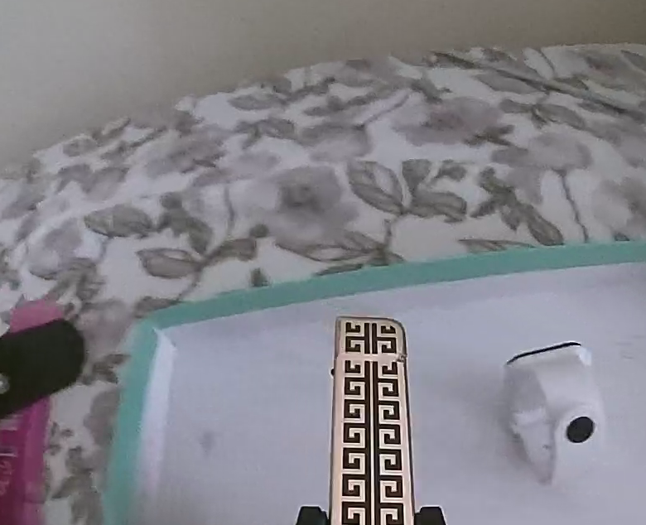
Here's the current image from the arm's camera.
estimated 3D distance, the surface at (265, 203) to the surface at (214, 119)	6 in.
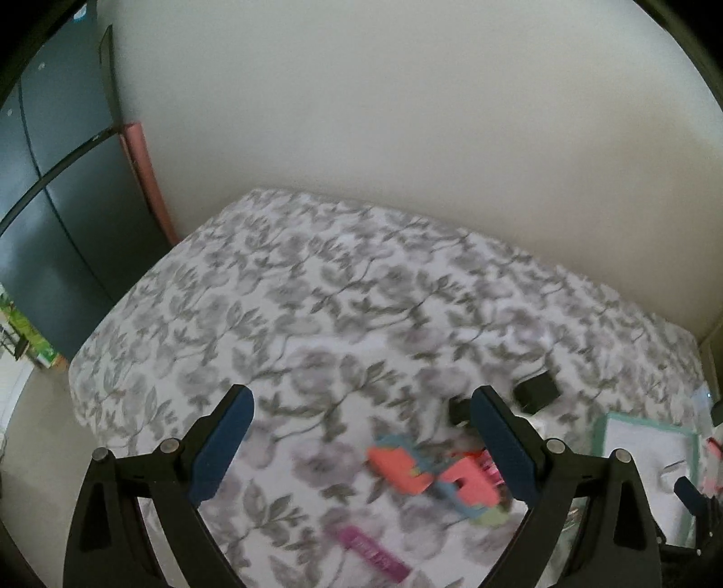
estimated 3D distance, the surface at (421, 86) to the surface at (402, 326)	17 in.
